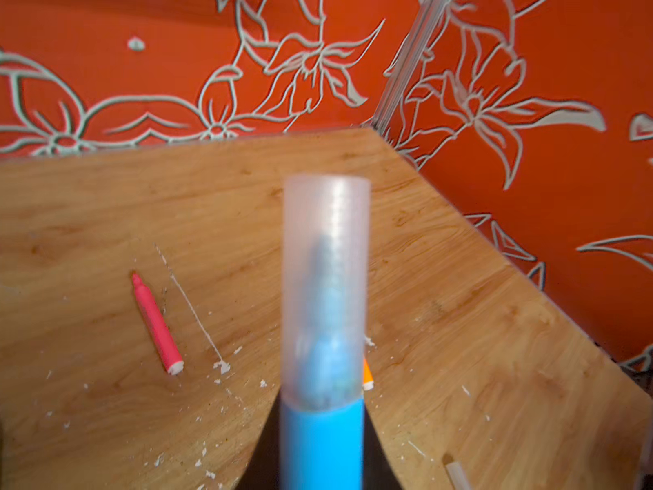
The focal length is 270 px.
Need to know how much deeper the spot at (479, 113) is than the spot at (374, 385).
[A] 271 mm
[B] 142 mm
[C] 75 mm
[A]
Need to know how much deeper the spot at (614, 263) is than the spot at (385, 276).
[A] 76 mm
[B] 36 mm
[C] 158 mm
[A]
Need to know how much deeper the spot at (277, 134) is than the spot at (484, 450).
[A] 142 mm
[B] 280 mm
[B]
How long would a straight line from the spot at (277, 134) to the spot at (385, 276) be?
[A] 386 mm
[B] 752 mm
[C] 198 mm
[A]
